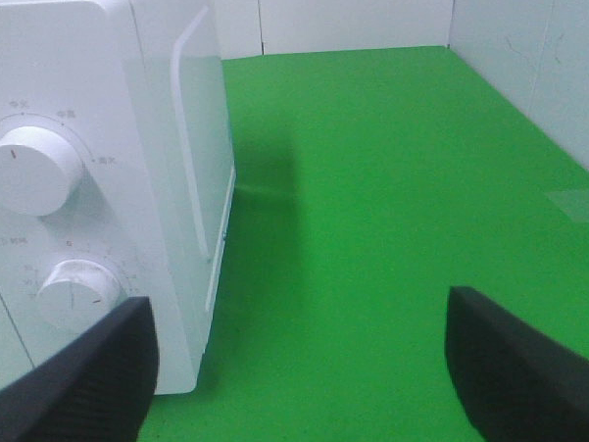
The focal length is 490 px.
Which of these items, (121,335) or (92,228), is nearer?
(121,335)

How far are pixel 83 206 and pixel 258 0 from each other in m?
0.693

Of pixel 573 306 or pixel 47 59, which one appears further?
pixel 573 306

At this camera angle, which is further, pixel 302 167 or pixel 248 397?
pixel 302 167

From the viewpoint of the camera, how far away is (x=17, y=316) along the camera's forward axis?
0.275 meters

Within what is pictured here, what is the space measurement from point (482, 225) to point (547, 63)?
0.899 ft

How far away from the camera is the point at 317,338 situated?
14.51 inches

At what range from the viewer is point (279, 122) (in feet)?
2.177

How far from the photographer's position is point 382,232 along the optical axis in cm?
46.6

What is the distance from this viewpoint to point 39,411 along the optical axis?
2.55 inches

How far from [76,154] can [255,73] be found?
64.4cm

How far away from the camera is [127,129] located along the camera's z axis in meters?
0.217

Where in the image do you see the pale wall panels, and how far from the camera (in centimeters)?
(528, 69), 64.0 centimeters

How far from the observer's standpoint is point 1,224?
0.793ft

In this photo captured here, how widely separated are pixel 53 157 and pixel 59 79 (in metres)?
0.032

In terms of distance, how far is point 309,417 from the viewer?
0.317 metres

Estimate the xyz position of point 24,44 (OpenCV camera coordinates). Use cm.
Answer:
(-10.7, -7.0, 19.3)

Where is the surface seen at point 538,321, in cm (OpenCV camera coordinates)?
(17.8, 7.3, 36.5)
